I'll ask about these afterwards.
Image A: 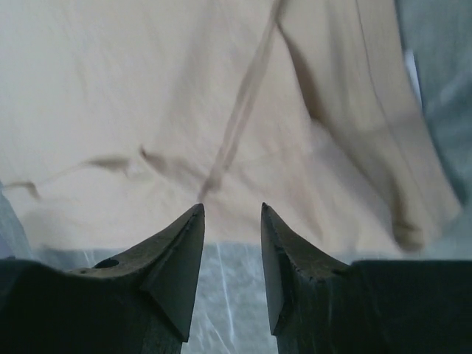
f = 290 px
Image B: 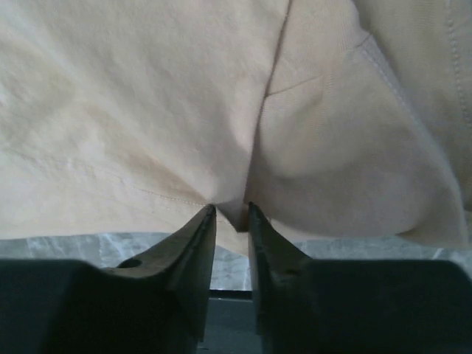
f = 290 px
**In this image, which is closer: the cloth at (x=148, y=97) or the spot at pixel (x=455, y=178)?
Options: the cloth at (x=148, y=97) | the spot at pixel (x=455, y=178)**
the spot at pixel (x=455, y=178)

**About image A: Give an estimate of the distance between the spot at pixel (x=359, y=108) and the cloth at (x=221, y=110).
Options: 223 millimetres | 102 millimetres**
102 millimetres

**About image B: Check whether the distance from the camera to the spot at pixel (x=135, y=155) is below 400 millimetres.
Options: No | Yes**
Yes

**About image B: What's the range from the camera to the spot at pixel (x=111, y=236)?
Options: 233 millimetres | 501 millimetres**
233 millimetres

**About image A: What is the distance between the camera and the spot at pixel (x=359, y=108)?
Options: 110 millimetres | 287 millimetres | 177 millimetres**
177 millimetres

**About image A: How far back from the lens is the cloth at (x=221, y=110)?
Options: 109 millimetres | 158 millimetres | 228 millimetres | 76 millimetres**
228 millimetres

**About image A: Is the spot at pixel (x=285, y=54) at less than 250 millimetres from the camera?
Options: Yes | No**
Yes

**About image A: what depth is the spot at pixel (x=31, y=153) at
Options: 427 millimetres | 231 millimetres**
427 millimetres

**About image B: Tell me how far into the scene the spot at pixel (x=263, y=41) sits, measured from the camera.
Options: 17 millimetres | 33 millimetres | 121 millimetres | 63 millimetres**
121 millimetres

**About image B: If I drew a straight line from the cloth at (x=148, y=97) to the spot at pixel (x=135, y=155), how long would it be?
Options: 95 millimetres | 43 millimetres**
43 millimetres

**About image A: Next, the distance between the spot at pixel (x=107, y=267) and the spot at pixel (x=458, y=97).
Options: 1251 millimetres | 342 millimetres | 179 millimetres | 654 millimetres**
179 millimetres

